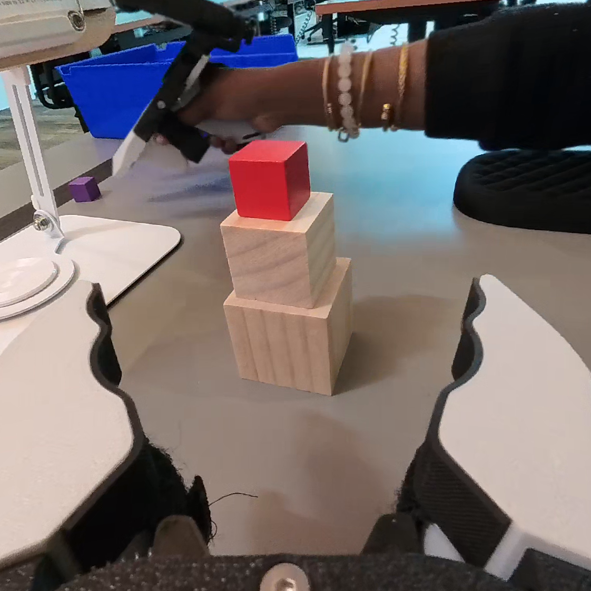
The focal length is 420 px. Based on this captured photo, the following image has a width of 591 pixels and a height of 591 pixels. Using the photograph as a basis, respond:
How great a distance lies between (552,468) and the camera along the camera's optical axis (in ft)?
0.223

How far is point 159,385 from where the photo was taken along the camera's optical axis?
228 mm

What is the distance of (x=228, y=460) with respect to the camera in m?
0.189

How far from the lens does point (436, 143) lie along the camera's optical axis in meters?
0.500

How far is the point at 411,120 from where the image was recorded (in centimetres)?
36.4

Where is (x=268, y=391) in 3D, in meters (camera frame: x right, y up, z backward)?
(-0.014, -0.050, -0.219)

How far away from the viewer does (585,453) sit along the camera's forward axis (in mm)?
70

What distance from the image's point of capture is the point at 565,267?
0.280 m

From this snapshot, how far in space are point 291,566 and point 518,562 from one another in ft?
0.109

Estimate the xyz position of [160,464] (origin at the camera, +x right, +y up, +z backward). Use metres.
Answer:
(-0.060, -0.074, -0.185)

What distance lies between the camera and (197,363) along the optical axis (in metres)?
0.240

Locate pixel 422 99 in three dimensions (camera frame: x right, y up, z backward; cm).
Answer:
(10.4, 16.0, -35.0)

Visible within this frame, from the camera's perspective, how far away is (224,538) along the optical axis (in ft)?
0.530
